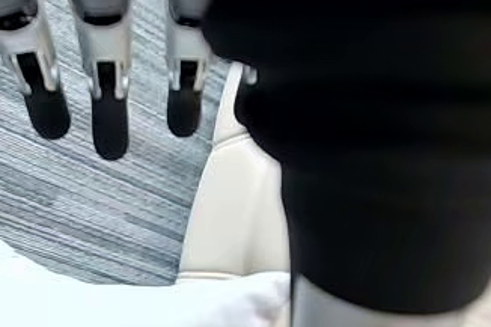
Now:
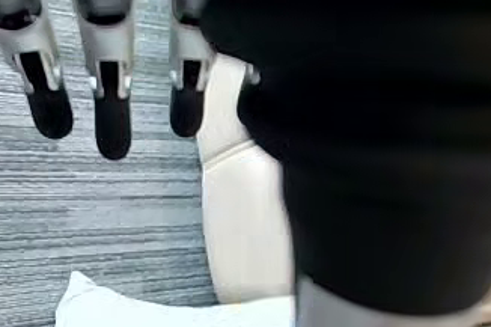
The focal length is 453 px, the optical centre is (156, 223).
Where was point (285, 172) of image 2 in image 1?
on the gripper
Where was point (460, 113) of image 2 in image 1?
on the gripper
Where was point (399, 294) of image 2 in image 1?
on the gripper
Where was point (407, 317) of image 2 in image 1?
on the gripper
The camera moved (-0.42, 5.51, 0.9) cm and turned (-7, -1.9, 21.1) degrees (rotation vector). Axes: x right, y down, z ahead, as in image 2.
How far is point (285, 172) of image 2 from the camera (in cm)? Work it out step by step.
Same point in image 1: it moves with the camera, so can't triangulate
Estimated depth: about 6.4 cm
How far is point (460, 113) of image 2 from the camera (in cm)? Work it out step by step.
Same point in image 1: it moves with the camera, so can't triangulate
Estimated depth: about 4.9 cm
